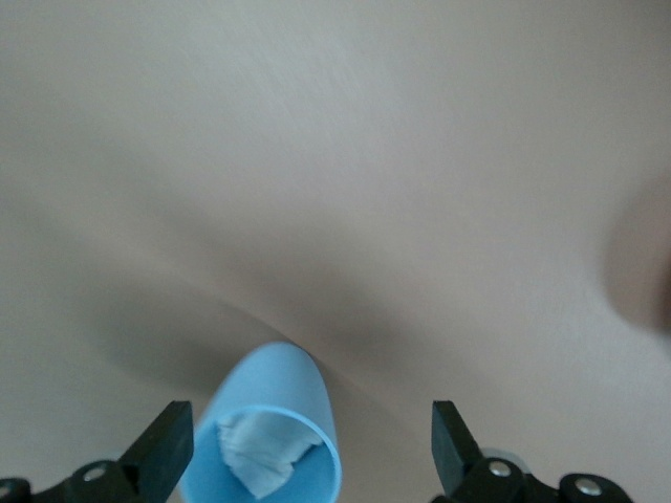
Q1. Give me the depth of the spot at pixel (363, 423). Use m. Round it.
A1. 0.31 meters.

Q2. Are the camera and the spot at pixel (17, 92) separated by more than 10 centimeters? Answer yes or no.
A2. Yes.

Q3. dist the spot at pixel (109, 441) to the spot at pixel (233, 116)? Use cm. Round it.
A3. 26 centimeters.

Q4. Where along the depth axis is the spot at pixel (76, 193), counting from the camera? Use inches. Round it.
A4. 10 inches.

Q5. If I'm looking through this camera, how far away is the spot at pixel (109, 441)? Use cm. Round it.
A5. 30 centimeters.

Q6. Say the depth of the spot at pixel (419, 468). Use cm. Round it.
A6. 32 centimeters.

